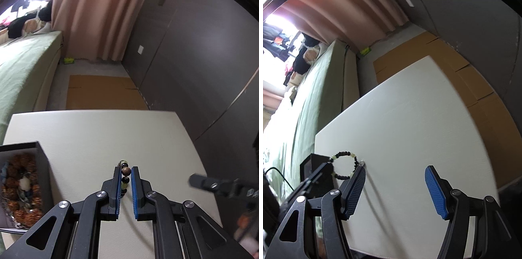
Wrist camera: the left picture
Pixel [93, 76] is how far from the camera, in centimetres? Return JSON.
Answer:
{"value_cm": 111.5}
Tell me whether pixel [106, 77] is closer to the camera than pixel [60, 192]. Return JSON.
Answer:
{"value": false}
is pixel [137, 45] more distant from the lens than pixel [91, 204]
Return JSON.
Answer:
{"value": true}
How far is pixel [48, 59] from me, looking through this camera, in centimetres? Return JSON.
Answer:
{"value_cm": 55.2}
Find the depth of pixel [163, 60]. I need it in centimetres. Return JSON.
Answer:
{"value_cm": 79.8}
